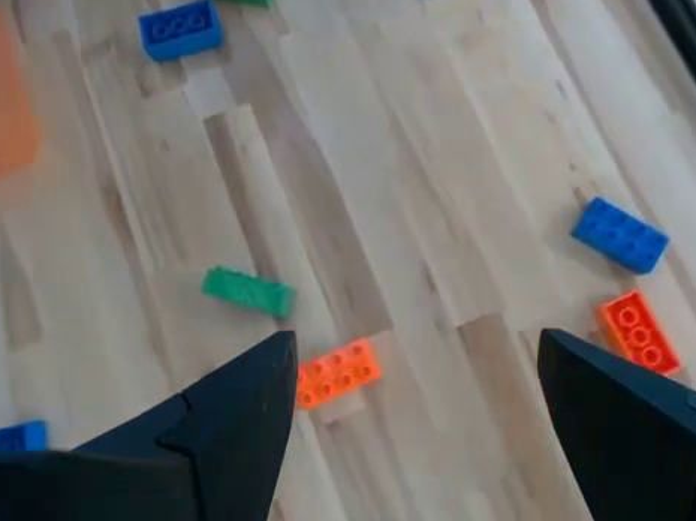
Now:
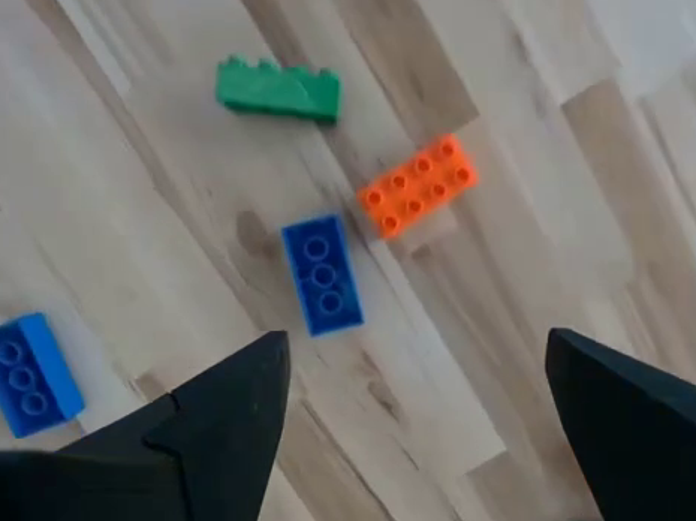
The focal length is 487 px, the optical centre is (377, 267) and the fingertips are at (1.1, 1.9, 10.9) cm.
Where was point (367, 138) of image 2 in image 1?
[307, 331]
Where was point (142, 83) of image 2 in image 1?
[163, 271]
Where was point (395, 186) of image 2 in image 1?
[315, 371]
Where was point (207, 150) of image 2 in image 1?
[193, 322]
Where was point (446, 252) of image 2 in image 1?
[353, 427]
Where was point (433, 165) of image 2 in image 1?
[344, 360]
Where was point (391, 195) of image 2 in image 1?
[311, 377]
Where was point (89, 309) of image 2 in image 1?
[78, 425]
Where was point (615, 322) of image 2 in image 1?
[488, 512]
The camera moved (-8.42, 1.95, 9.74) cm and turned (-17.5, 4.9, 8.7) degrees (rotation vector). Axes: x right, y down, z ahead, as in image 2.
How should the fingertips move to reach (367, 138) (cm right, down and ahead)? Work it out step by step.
In image 1: (307, 331)
Lens distortion: small
With the camera's turn undone = (307, 331) rotated by (17.5, -4.9, -8.7) degrees = (263, 195)
Disparity in x = 263 − 367 = -104 px
Pixels from centre = 263 − 377 = -114 px
Depth = (focal length × move right − pixels from centre × move ahead) ÷ disparity = (487 × (-8.42) − (-114) × 9.74) ÷ (-104) = (-4100.54 − (-1110.36)) ÷ (-104) = -2990.18 ÷ (-104) = 28.8 cm
Right of the camera = (x − centre x) × depth ÷ focal length = (367 − 377) × 28.8 ÷ 487 = -0.6 cm
Down from the camera = (y − centre y) × depth ÷ focal length = (138 − 267) × 28.8 ÷ 487 = -7.6 cm
From the fingertips = (right, down, depth) − fingertips = (-0.6, -7.6, 28.8) − (1.1, 1.9, 10.9) = (-1.7, -9.5, 17.9) cm
Between the fingers? no
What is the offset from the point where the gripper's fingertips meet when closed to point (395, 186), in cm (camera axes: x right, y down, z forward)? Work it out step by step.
In image 1: (315, 371)
Lens distortion: small
With the camera's turn undone = (315, 371) rotated by (17.5, -4.9, -8.7) degrees = (279, 233)
Disparity in x = 279 − 395 = -116 px
Pixels from centre = 279 − 377 = -98 px
Depth = (focal length × move right − pixels from centre × move ahead) ÷ disparity = (487 × (-8.42) − (-98) × 9.74) ÷ (-116) = (-4100.54 − (-954.52)) ÷ (-116) = -3146.02 ÷ (-116) = 27.1 cm
Right of the camera = (x − centre x) × depth ÷ focal length = (395 − 377) × 27.1 ÷ 487 = 1.0 cm
Down from the camera = (y − centre y) × depth ÷ focal length = (186 − 267) × 27.1 ÷ 487 = -4.5 cm
From the fingertips = (right, down, depth) − fingertips = (1.0, -4.5, 27.1) − (1.1, 1.9, 10.9) = (-0.1, -6.4, 16.2) cm
Between the fingers? no
